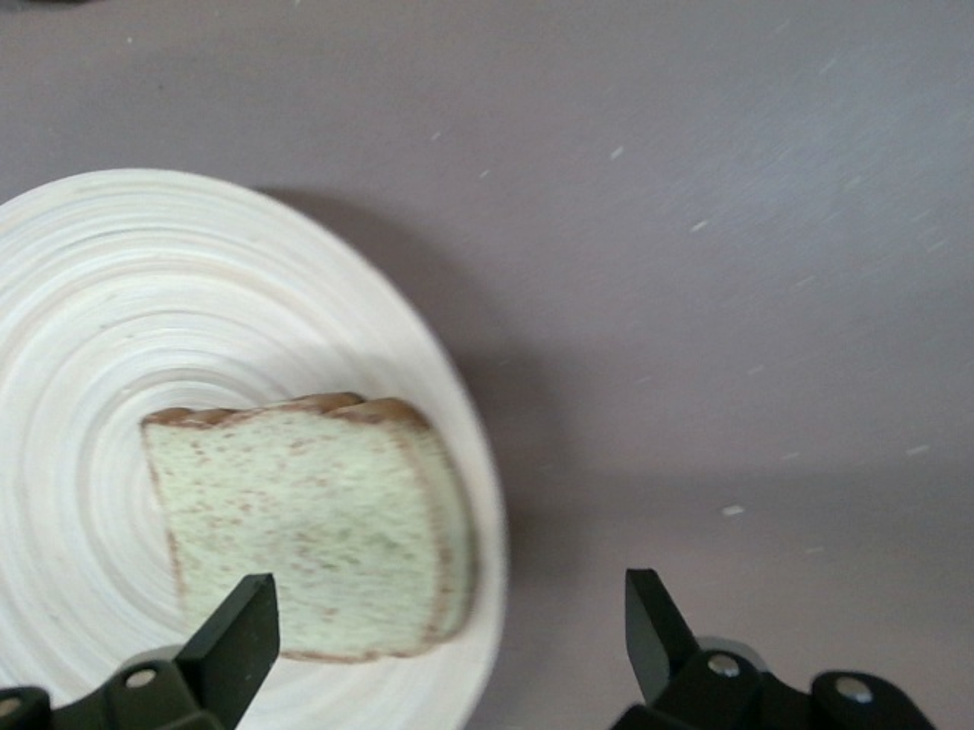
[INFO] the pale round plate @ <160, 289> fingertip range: 17 centimetres
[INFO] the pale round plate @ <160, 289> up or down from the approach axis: up
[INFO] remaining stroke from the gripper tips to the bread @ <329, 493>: 6 centimetres
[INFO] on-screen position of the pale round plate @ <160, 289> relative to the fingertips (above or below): above
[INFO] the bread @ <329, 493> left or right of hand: left
